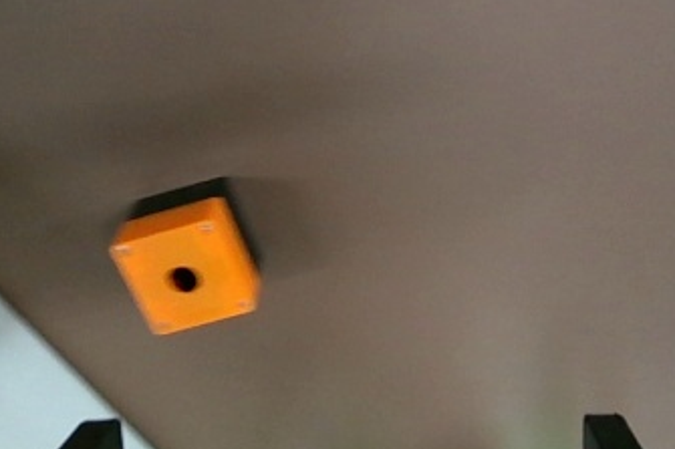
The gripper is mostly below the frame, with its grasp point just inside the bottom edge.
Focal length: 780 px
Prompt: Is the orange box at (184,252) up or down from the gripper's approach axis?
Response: down

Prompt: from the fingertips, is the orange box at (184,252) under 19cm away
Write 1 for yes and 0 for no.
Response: 0

